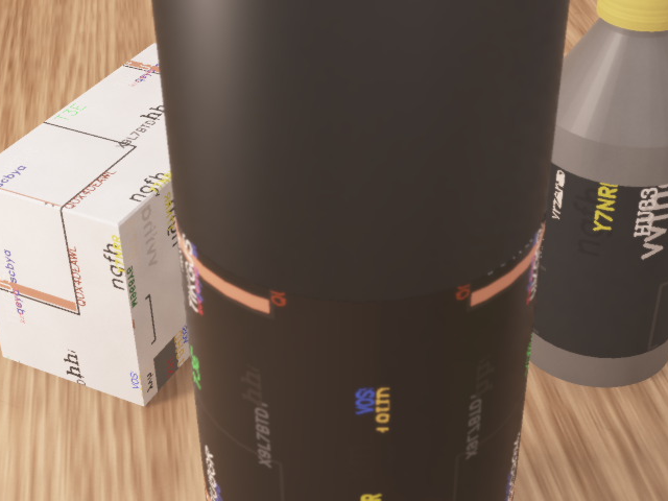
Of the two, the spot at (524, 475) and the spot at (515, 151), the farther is the spot at (524, 475).
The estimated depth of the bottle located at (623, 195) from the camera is 39.7 cm.
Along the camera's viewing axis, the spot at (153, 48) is 50.0 cm out.
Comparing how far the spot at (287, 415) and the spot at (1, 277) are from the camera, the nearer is the spot at (287, 415).
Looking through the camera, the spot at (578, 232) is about 41.2 cm away.
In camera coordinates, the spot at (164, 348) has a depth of 44.4 cm.
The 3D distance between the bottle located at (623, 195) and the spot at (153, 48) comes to 21.4 cm.
